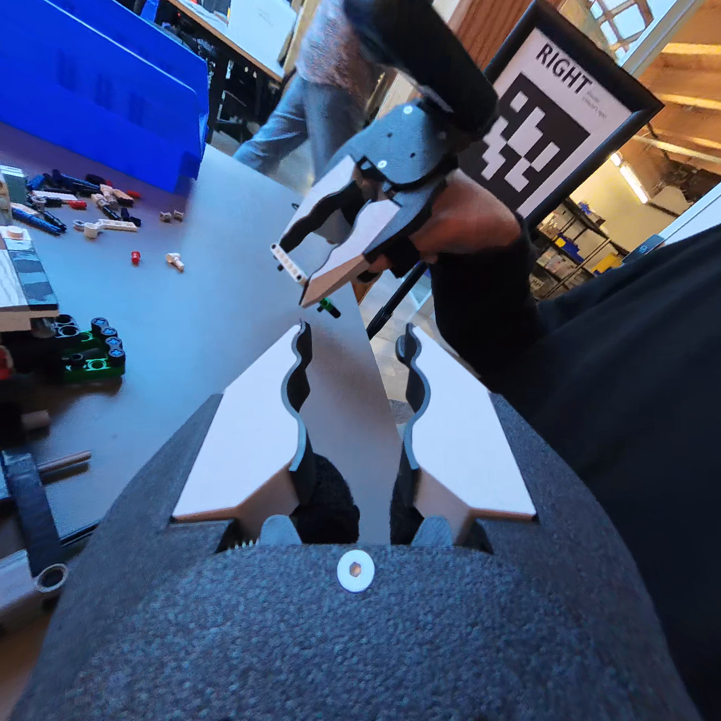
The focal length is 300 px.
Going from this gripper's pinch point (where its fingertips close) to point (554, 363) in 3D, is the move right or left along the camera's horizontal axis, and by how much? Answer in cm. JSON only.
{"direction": "right", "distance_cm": 19.8}

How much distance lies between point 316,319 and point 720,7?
228.11 inches

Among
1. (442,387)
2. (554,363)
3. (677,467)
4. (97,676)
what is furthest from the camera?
(554,363)

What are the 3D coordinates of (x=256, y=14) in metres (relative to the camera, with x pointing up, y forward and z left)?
(3.165, 2.763, 0.949)

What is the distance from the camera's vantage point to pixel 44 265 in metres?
0.193

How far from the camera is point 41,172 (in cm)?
24.7

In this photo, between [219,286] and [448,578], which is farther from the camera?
[219,286]

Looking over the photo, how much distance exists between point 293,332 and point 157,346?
0.414ft

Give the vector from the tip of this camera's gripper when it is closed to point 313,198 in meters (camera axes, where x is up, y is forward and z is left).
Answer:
(0.118, 0.096, 0.039)

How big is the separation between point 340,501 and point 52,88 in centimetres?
40.3

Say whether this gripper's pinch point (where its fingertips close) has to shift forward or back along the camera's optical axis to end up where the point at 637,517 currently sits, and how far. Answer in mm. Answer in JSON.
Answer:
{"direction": "forward", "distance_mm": 47}

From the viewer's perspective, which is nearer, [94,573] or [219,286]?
[94,573]

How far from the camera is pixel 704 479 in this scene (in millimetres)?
187

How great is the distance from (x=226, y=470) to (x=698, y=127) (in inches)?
287.47

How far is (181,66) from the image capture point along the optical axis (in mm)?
394

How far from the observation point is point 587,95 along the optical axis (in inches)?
18.00

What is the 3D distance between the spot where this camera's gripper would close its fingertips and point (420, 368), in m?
0.055

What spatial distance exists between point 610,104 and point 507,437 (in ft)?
2.093

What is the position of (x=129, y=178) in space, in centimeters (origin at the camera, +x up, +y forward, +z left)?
(18.6, 31.0, 23.6)

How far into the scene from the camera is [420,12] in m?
0.141

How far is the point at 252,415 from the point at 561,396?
0.996 feet

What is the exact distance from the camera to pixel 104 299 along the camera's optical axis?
0.200 meters

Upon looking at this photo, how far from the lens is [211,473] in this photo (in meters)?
0.070

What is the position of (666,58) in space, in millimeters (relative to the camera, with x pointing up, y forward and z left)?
(3942, 3952, -4001)

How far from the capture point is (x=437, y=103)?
0.633 ft

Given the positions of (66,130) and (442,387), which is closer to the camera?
(442,387)

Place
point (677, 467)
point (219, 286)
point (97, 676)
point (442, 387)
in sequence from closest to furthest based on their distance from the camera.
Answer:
point (97, 676) → point (442, 387) → point (677, 467) → point (219, 286)
